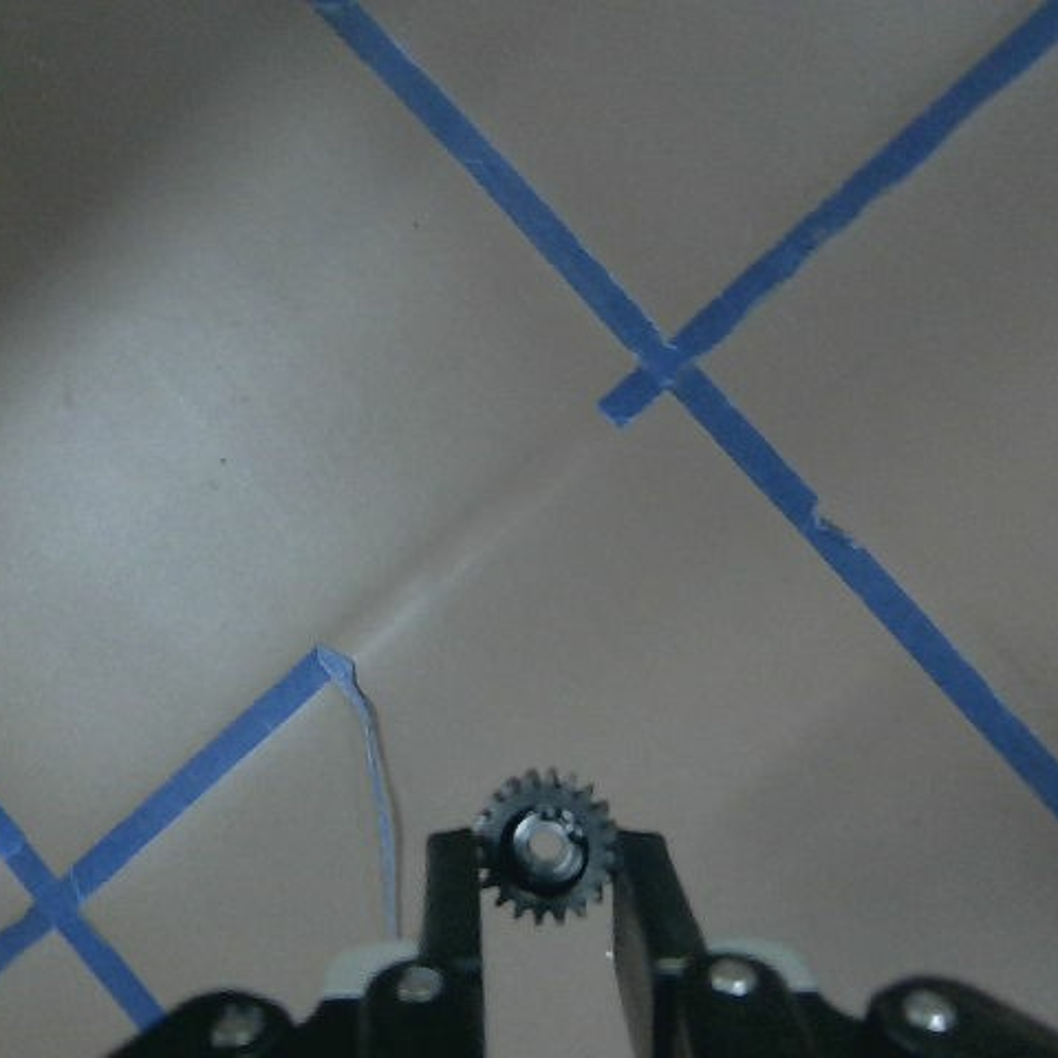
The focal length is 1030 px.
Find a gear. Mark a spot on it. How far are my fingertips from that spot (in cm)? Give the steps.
Where the fingertips would meet: at (545, 898), depth ≈ 16.0 cm
Gear: at (545, 838), depth ≈ 16.5 cm
Ahead = object depth - fingertip depth = 16.5 - 16.0 = 0.5 cm
Right of the fingertips ≈ 0.0 cm
Down from the fingertips ≈ -0.8 cm
Distance = √(ahead² + right² + down²) = √(0.5² + 0.0² + (-0.8)²) = 0.9 cm
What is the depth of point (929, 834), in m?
0.275
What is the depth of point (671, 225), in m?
0.282
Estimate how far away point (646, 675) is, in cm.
28.4
